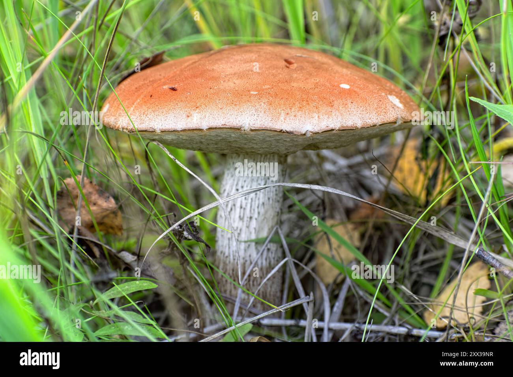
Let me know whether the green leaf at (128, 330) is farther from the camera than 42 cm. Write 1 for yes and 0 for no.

0

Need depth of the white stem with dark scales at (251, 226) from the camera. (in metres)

0.260 m.

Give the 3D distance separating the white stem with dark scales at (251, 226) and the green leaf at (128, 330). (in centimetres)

8.9 cm.

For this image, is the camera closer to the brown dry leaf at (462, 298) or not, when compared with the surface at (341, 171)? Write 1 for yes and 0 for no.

1

